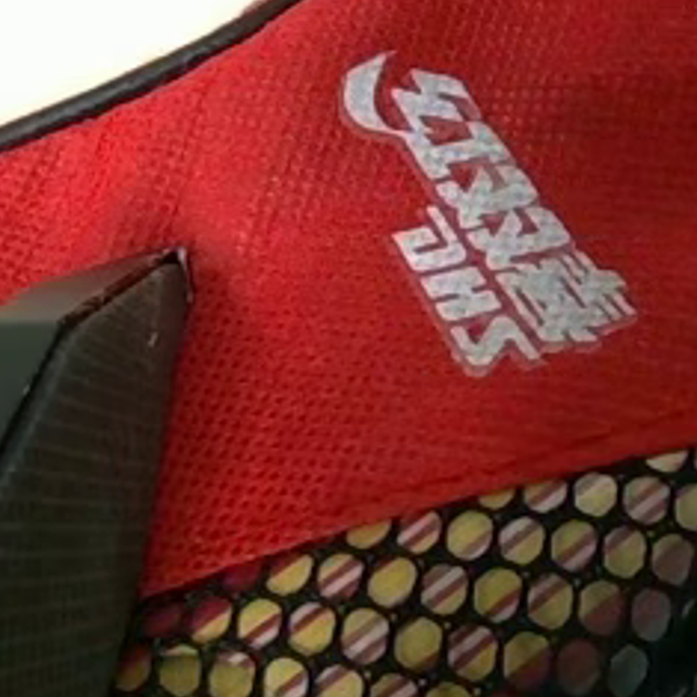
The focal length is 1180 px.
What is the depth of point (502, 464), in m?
0.094
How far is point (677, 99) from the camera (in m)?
0.108
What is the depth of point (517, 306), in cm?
10.1
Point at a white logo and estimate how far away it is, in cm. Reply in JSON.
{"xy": [490, 229], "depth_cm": 10.4}
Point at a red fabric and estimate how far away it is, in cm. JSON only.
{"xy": [689, 96], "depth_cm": 10.8}
